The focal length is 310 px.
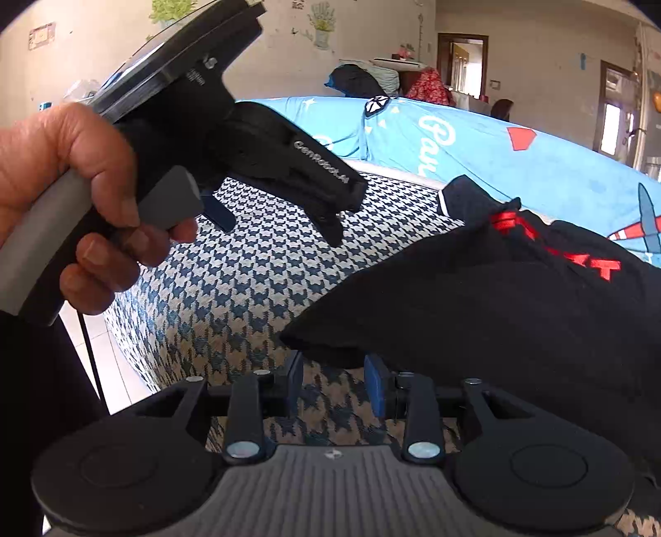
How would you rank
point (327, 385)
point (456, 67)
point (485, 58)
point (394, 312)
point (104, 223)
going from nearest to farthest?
point (104, 223) < point (327, 385) < point (394, 312) < point (485, 58) < point (456, 67)

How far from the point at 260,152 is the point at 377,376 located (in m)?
0.116

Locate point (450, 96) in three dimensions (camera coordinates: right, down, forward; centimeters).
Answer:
(81.9, -132.9, 173.6)

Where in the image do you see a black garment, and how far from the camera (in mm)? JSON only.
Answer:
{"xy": [516, 322], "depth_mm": 227}

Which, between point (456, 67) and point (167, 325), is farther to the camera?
point (456, 67)

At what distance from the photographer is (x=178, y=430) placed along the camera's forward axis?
0.058 metres

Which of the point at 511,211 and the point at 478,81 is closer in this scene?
the point at 511,211

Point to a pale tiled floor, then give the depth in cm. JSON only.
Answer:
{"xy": [124, 367], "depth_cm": 62.2}

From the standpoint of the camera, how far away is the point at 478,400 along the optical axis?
74mm

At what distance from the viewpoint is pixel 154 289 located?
0.932 ft

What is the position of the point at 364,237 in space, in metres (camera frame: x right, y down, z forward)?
(0.039, -0.062, 0.380)

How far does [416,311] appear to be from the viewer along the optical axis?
242 mm

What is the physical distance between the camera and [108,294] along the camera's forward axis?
119mm

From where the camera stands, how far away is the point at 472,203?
370 mm

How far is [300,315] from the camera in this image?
22.8cm

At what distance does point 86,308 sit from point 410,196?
501 millimetres

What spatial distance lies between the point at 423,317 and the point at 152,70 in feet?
0.783

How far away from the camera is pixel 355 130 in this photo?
66.2 cm

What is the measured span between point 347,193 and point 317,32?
2619 mm

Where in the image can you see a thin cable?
(89,351)
